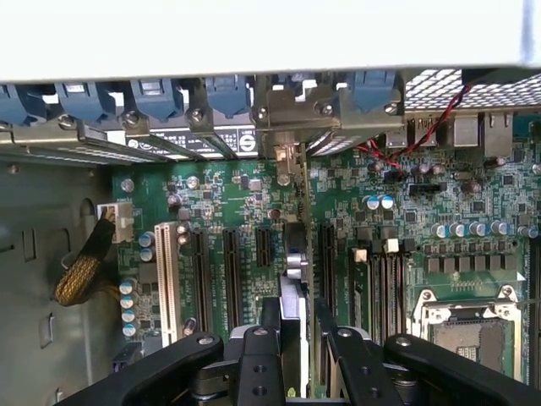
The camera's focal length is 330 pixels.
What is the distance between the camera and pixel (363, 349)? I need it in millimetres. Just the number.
94
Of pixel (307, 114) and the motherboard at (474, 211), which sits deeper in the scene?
motherboard at (474, 211)
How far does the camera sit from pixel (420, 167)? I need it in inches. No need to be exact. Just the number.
8
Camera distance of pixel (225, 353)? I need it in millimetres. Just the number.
102
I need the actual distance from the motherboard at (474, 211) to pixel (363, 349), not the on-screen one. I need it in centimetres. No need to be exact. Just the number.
17
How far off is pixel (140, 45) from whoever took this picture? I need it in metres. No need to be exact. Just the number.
0.06
